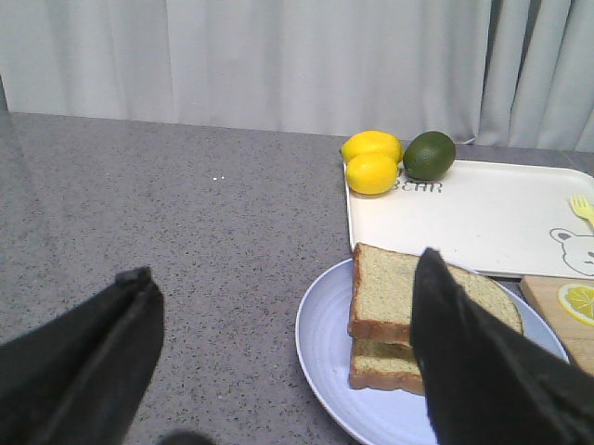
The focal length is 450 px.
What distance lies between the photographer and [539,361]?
0.246 feet

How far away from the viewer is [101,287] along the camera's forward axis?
452 millimetres

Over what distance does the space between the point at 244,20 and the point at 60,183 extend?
1.165 feet

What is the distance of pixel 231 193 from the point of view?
0.617 meters

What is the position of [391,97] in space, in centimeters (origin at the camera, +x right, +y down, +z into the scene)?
(15.6, -17.4, 76.3)

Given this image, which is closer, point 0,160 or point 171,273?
point 171,273

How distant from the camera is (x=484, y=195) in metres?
0.645

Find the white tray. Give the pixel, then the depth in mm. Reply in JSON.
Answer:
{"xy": [483, 223], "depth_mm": 584}

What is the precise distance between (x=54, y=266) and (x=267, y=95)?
1.415 ft

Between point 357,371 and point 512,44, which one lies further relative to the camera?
point 512,44

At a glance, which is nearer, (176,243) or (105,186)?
(176,243)

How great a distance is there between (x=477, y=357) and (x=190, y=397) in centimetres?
32.2

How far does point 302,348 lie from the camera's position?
1.211 ft

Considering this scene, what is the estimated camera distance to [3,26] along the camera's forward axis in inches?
28.37

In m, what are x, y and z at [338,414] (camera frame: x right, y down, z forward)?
(0.029, 0.154, 0.330)

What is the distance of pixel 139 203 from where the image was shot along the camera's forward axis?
0.583 meters

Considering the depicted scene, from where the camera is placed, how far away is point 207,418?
0.343 metres
